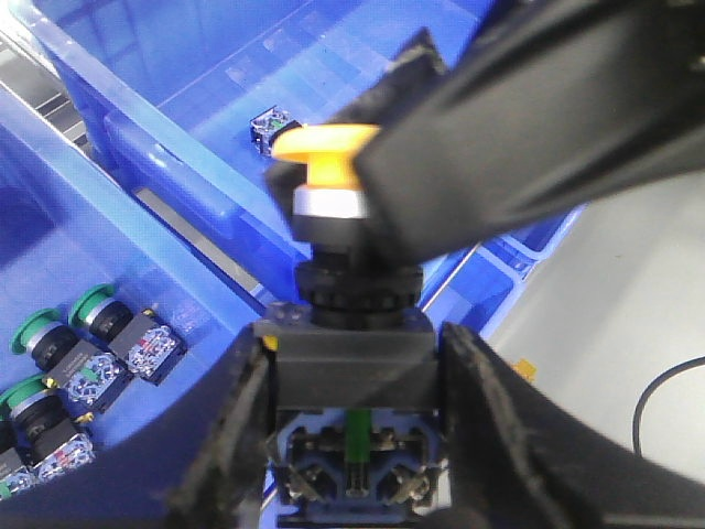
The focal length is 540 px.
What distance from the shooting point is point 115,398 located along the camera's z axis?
382 millimetres

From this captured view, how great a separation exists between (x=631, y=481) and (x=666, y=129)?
55 millimetres

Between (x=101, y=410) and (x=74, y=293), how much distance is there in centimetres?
9.6

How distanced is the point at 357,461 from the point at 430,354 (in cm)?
2.7

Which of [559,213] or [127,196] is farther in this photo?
[127,196]

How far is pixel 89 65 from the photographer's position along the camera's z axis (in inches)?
12.79

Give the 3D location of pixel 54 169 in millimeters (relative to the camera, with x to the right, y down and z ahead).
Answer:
(-159, -38, 290)

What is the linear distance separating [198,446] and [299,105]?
0.492m

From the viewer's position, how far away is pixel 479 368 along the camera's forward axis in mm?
100

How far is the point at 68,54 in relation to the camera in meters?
0.327

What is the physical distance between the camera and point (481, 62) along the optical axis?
0.082m

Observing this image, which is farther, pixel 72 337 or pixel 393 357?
pixel 72 337

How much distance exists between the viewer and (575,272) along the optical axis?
133.1 centimetres

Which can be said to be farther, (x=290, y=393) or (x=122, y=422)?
(x=122, y=422)

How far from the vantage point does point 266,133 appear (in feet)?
1.602

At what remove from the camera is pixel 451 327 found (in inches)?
4.67

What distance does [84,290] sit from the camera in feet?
1.375

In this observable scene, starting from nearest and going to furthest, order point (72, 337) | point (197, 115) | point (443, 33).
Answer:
point (72, 337), point (197, 115), point (443, 33)

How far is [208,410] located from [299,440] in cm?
3.4

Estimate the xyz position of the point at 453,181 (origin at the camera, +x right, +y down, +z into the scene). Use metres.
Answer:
(0.015, -0.009, 0.082)

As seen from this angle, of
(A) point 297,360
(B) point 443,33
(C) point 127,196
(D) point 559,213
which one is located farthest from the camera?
(B) point 443,33

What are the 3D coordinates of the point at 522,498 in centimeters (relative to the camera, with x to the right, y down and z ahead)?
(2.3, 3.5, 7.4)

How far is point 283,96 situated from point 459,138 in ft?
1.582
